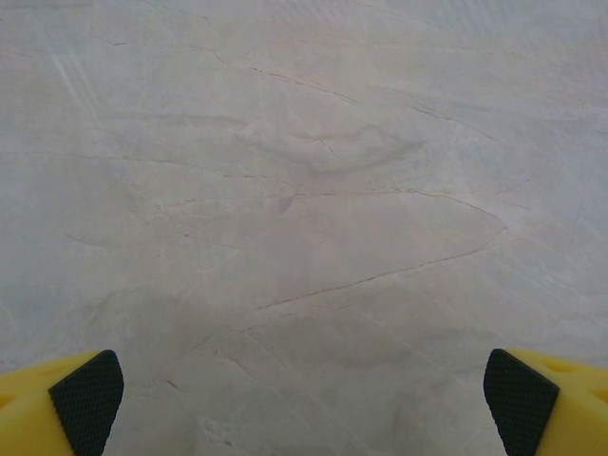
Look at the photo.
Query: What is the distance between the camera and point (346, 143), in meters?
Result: about 0.200 m
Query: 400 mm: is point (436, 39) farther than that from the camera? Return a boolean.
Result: false
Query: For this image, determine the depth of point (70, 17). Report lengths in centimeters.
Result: about 27.2 cm
